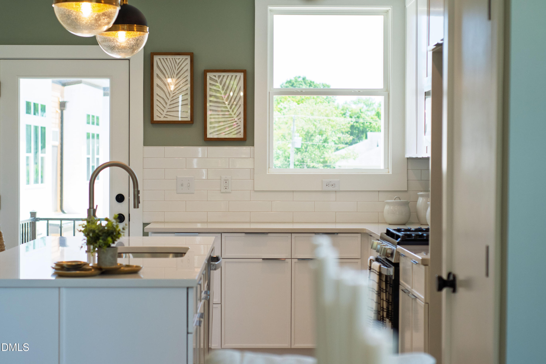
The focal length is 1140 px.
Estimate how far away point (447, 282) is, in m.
3.92
